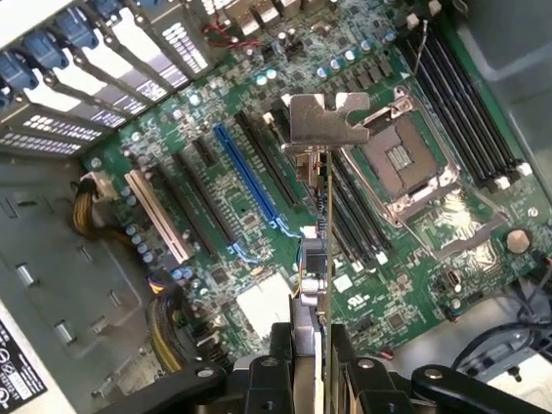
- I'm trying to figure out how much farther back point 292,262 is than point 208,396. Any idea?
- 23.2 centimetres
- the depth at point 46,317?
- 20.7 centimetres
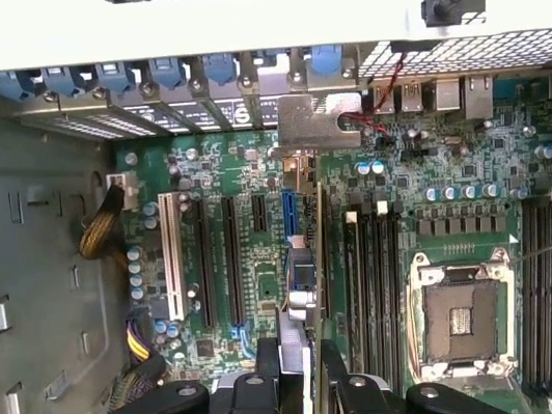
- I'm trying to figure out how much farther back point 379,199 is than point 6,277. Any idea?
- 11.1 centimetres
- the depth at point 144,322?
- 26.8 centimetres
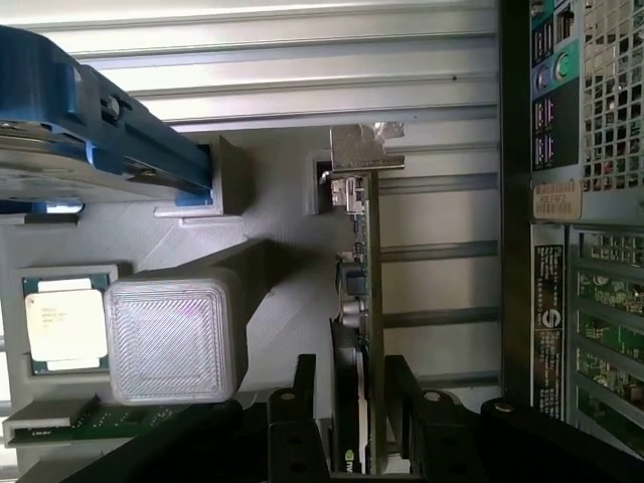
- the depth at point 89,384?
- 22.5 centimetres
